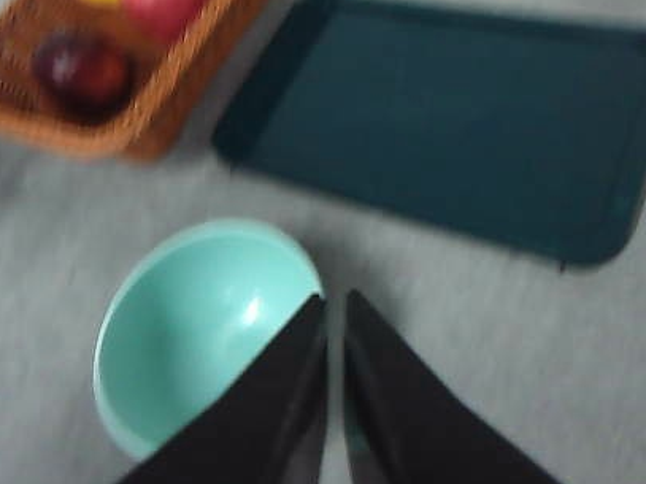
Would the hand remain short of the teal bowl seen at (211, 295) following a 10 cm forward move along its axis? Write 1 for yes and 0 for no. 1
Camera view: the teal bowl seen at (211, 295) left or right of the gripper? For the teal bowl seen at (211, 295), it's left.
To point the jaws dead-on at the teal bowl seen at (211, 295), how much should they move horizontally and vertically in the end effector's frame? Shift 6.8 cm to the left and 15.3 cm down.
